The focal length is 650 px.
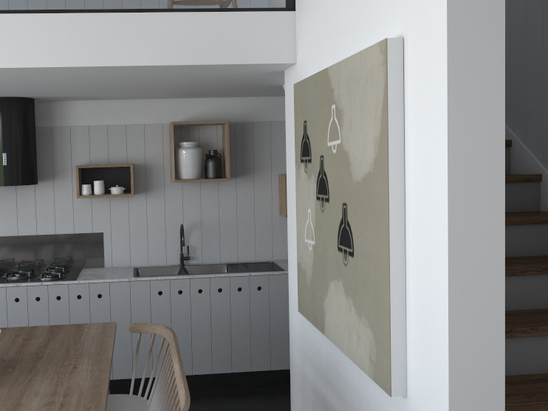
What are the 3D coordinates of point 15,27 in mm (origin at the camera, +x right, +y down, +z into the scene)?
(-1370, -947, 3325)

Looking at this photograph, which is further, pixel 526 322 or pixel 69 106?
pixel 69 106

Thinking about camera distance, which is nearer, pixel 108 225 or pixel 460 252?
pixel 460 252

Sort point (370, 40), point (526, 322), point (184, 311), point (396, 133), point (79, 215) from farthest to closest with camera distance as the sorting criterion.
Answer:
point (79, 215) > point (184, 311) > point (526, 322) > point (370, 40) > point (396, 133)

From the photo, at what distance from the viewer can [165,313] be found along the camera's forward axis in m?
4.92

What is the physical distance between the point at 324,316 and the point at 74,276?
2.57 metres

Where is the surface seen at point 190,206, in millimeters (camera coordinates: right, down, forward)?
(-703, 6, 5478)

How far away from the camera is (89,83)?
4120 mm

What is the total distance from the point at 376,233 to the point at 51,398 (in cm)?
135

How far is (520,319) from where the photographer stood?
2.82 m

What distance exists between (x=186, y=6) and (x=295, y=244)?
4.88ft

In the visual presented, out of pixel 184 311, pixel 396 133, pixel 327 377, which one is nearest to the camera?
pixel 396 133

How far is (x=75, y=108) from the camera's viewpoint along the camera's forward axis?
5.24 meters

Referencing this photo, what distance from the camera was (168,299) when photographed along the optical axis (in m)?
4.92

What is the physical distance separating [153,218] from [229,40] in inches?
88.5

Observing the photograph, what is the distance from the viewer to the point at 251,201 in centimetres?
558

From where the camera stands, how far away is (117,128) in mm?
5305

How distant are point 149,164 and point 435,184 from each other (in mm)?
3677

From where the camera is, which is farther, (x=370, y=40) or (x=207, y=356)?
(x=207, y=356)

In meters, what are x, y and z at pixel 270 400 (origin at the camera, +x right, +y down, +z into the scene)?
(-0.02, 1.42, 4.82)

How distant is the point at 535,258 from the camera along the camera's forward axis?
320 cm

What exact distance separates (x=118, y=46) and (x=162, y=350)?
2471 millimetres

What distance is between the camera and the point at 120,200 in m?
5.35
